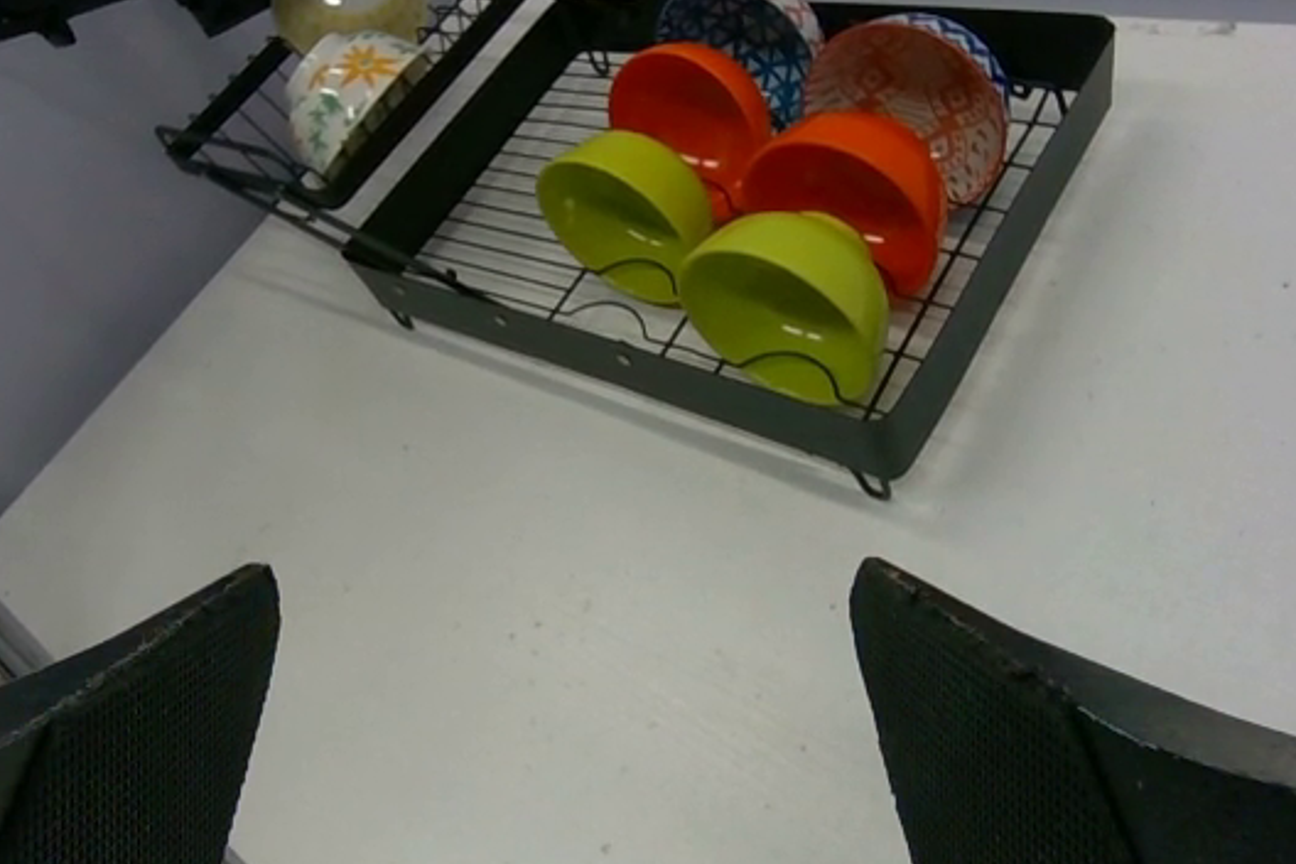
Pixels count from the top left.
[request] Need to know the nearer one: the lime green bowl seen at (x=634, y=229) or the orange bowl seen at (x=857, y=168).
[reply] the orange bowl
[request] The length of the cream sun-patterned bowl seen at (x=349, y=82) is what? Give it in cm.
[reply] around 9.5 cm
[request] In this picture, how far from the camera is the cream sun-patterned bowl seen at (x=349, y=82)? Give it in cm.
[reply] around 58.5 cm
